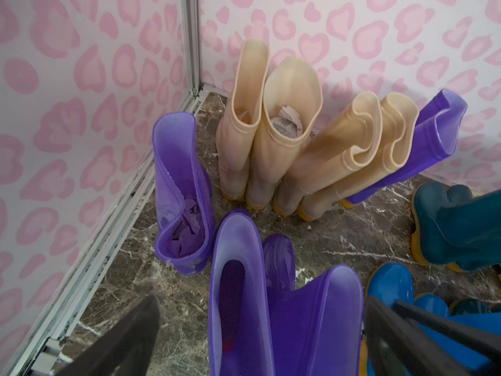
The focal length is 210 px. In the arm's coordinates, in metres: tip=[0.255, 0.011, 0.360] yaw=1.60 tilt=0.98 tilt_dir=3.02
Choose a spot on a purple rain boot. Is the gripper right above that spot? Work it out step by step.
Purple rain boot: at (317, 312)
Going straight down, the gripper lands at: (218, 308)
Error right in the picture ≈ 0.071 m
Error up in the picture ≈ -0.004 m
Picture right, in the arm's axes = (cos(yaw), sin(yaw)) = (cos(1.60), sin(1.60)) = (-0.029, 1.000)
Picture up, in the arm's axes = (-sin(yaw), cos(yaw)) = (-1.000, -0.029)
Move = error right * picture right + error up * picture up = 0.071 * (-0.029, 1.000) + (-0.004) * (-1.000, -0.029) = (0.002, 0.071) m
New position = tip + move = (0.255, 0.011) + (0.002, 0.071) = (0.257, 0.082) m
Length of the move = sqrt(0.002^2 + 0.071^2) = 0.071 m
Lined up (within 0.02 m)? 0.071 >= 0.02, so no
